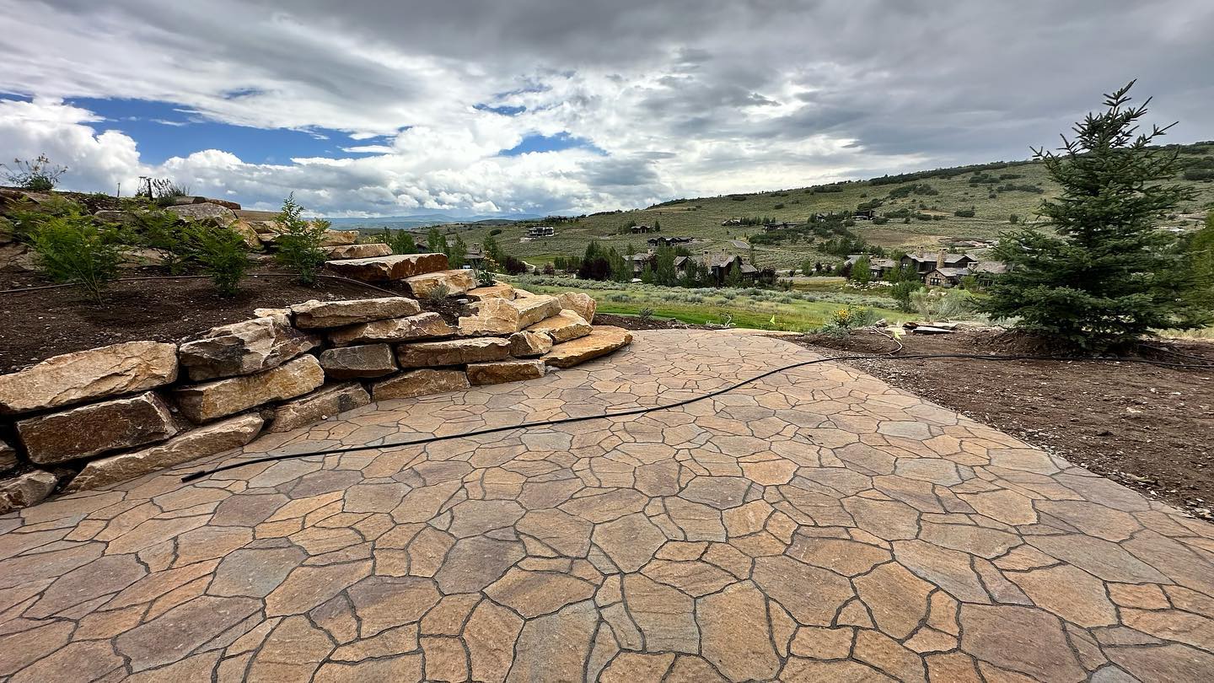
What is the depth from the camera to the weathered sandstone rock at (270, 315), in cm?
419.1
